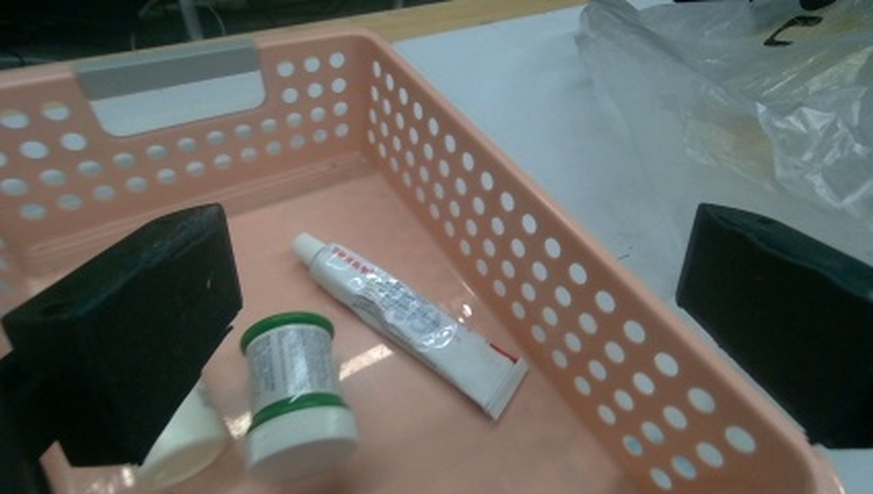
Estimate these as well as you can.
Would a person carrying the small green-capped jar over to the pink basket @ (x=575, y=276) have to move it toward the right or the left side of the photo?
right

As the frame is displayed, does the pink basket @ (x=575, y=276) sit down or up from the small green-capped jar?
up

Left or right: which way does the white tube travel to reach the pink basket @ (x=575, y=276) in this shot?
right

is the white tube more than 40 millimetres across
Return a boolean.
False

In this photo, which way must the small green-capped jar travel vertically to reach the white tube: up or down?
up

